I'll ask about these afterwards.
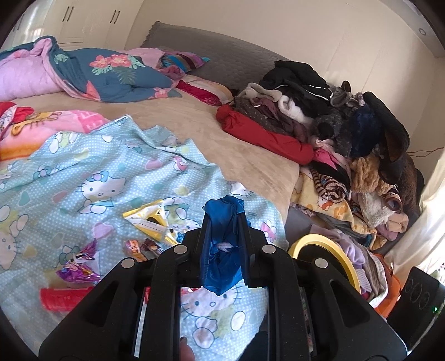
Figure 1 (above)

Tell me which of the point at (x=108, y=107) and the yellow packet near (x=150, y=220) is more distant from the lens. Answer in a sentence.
In terms of distance to the camera, between the point at (x=108, y=107) and the yellow packet near (x=150, y=220) the larger belongs to the point at (x=108, y=107).
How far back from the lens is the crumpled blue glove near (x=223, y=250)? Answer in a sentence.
Relative to the camera, the crumpled blue glove near (x=223, y=250) sits at a depth of 4.2 inches.
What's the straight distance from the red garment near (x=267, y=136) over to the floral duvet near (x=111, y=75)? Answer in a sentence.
The vector from the red garment near (x=267, y=136) to the floral duvet near (x=111, y=75) has a length of 30.4 inches.
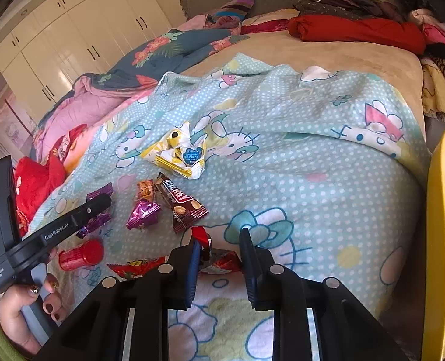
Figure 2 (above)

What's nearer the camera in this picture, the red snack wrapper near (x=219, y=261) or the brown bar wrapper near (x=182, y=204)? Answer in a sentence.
The nearer to the camera, of the red snack wrapper near (x=219, y=261) and the brown bar wrapper near (x=182, y=204), is the red snack wrapper.
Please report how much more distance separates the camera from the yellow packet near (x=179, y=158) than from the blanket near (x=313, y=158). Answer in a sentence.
Relative to the blanket near (x=313, y=158), the yellow packet near (x=179, y=158) is further back by 1.1 inches.
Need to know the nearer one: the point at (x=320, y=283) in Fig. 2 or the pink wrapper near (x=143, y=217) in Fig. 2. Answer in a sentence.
Of the pink wrapper near (x=143, y=217) in Fig. 2 and the point at (x=320, y=283) in Fig. 2, the one nearer the lens is the point at (x=320, y=283) in Fig. 2.
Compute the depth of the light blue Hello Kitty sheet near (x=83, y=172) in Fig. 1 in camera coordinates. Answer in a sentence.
The estimated depth of the light blue Hello Kitty sheet near (x=83, y=172) in Fig. 1 from the camera is 9.7 inches.
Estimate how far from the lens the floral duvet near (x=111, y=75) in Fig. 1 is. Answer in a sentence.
The picture puts the floral duvet near (x=111, y=75) in Fig. 1 at a depth of 20.9 inches.
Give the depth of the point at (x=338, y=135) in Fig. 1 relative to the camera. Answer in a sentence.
Relative to the camera, the point at (x=338, y=135) in Fig. 1 sits at a depth of 28.6 inches.
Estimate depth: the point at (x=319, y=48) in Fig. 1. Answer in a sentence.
Looking through the camera, the point at (x=319, y=48) in Fig. 1 is about 41.6 inches away.
